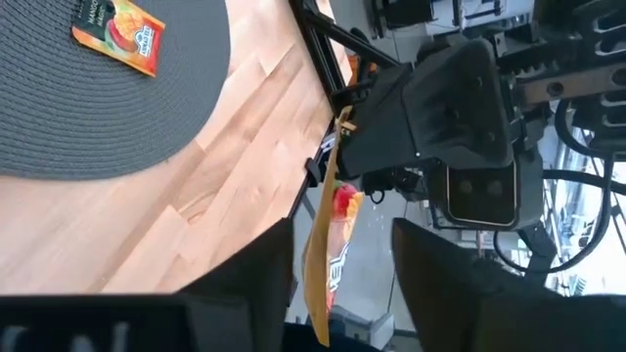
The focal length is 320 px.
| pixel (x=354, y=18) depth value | 3170 mm |
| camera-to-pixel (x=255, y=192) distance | 479 mm |
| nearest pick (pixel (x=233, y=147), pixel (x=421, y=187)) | Pixel (x=233, y=147) |
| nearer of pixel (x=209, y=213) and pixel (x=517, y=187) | Pixel (x=517, y=187) |
